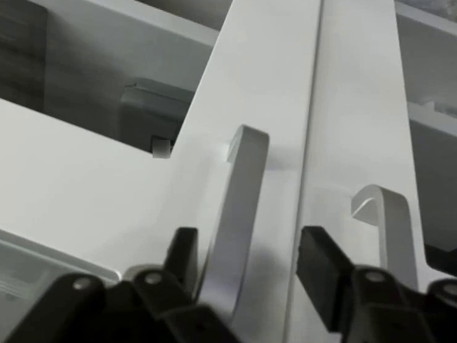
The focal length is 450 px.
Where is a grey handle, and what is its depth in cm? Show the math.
Pixel: (221, 276)
Endpoints: (217, 219), (253, 227)
Apparent size = sqrt((253 - 217)^2 + (227 - 219)^2) = 37 px
Actual size: about 1.3 cm
Distance from the camera = focal length * actual size / apparent size = 450 * 1.3 / 37 = 15.8 cm
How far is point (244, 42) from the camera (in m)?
0.28
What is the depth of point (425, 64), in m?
0.56
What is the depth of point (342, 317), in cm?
14.5
